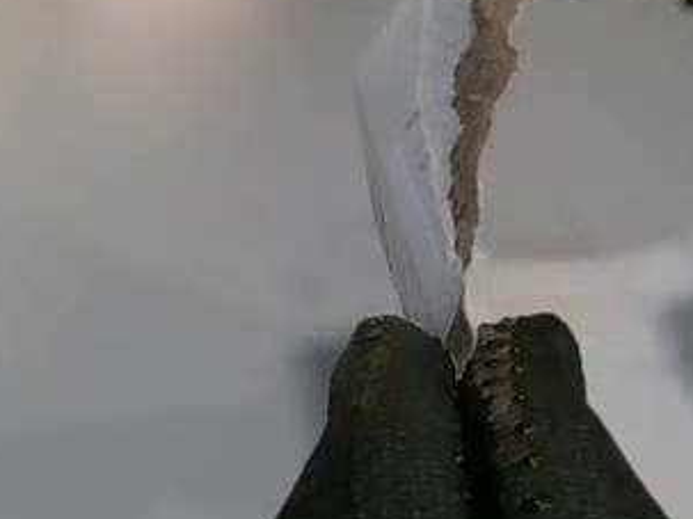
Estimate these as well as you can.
### How far off is the surface at (x=515, y=504) from whoever took this picture (inches)? Reply in plain English.
The distance from the camera to the surface at (x=515, y=504) is 2.6 inches.

### Now find how far the surface at (x=72, y=430) is from the surface at (x=650, y=211). Use inches. Reply in plain English.
As the crow flies, the surface at (x=650, y=211) to the surface at (x=72, y=430) is 7.3 inches.

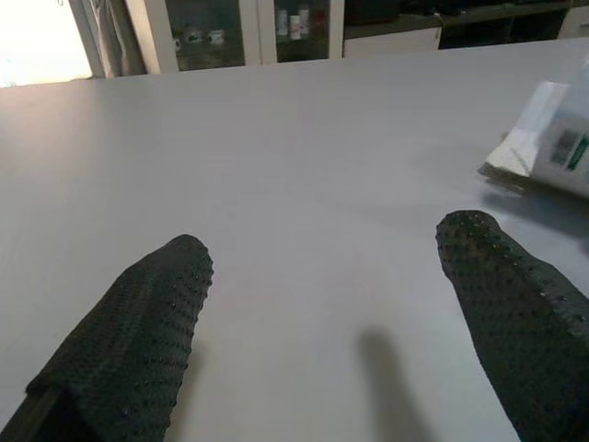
### How far off is the surface at (x=73, y=180) from whoever took this picture (inches)? Reply in plain English.
The distance from the camera to the surface at (x=73, y=180) is 10.7 inches.

### Now find how far the surface at (x=12, y=228) is from the surface at (x=73, y=180). Use inches. Reply in plain English.
As the crow flies, the surface at (x=73, y=180) to the surface at (x=12, y=228) is 2.5 inches.

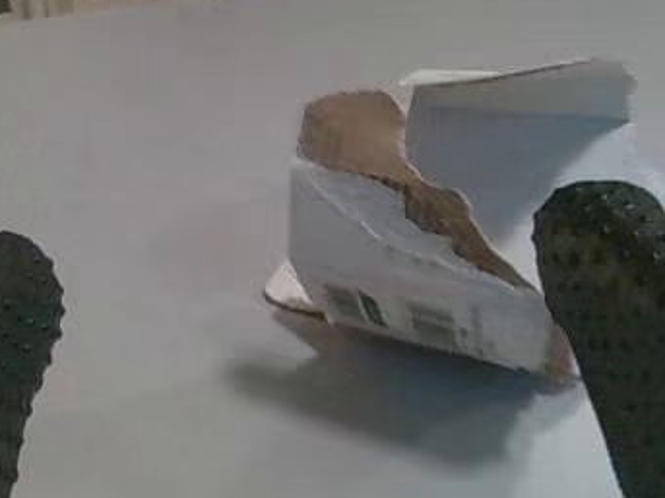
### How far off is the surface at (x=305, y=326) from whoever took this picture (inches)? Reply in plain English.
The distance from the camera to the surface at (x=305, y=326) is 9.6 inches.

### Now find how far the surface at (x=305, y=326) is from the surface at (x=309, y=436). Use inches. Reply in plain English.
As the crow flies, the surface at (x=309, y=436) to the surface at (x=305, y=326) is 1.8 inches.

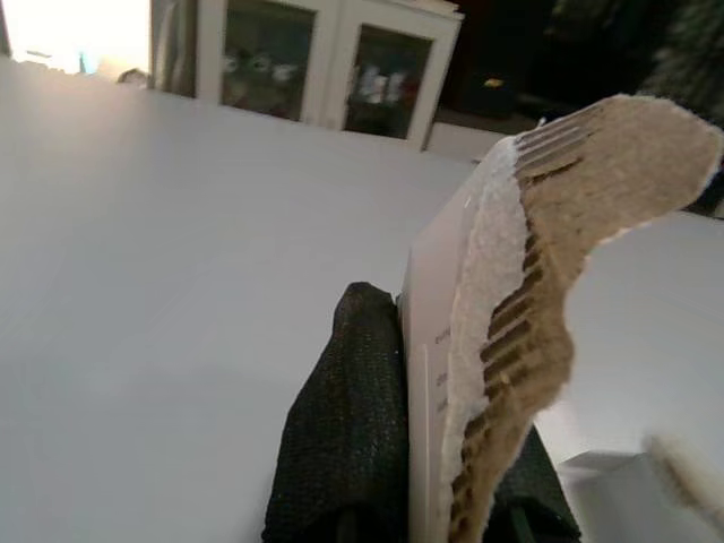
### How far off is the surface at (x=203, y=16) from whoever took this picture (inches)? Reply in plain English.
The distance from the camera to the surface at (x=203, y=16) is 40.4 inches.

### Now find how far the surface at (x=84, y=306) is from the surface at (x=319, y=87). Use inches. Reply in plain English.
As the crow flies, the surface at (x=319, y=87) to the surface at (x=84, y=306) is 41.8 inches.

